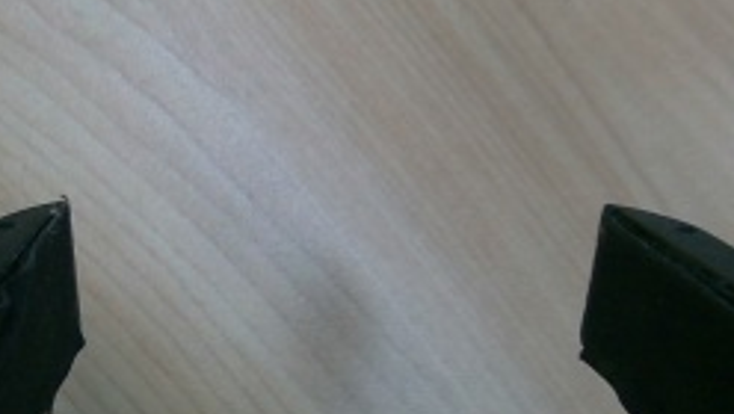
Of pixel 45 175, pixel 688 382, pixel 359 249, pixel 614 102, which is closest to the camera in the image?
pixel 688 382

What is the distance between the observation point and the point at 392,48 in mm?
183

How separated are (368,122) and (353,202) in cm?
2.3

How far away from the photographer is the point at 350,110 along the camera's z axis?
17.7cm

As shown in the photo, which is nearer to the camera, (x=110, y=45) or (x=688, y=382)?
(x=688, y=382)

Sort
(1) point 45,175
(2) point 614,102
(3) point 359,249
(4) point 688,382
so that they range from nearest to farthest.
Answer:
(4) point 688,382
(1) point 45,175
(3) point 359,249
(2) point 614,102

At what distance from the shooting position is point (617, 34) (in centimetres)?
20.5

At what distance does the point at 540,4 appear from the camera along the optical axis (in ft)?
0.652

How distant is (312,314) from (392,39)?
8.0 cm

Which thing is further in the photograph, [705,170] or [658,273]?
[705,170]

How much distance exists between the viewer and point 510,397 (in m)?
0.179

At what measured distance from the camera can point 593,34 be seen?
0.665ft

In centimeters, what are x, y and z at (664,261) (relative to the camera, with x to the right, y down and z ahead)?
(3.6, 0.7, 8.6)

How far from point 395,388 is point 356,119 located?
0.236 ft

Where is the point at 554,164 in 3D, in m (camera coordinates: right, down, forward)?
(0.052, -0.012, 0.192)

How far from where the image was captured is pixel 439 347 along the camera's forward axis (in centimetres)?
17.5

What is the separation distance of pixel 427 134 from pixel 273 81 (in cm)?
4.5

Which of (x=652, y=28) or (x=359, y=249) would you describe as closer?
(x=359, y=249)

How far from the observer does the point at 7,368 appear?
0.070m

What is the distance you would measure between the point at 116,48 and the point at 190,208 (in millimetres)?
47

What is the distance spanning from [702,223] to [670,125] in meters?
0.030

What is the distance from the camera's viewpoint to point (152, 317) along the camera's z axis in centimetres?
15.4

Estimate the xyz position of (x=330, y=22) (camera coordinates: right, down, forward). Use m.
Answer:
(-0.011, -0.052, 0.179)
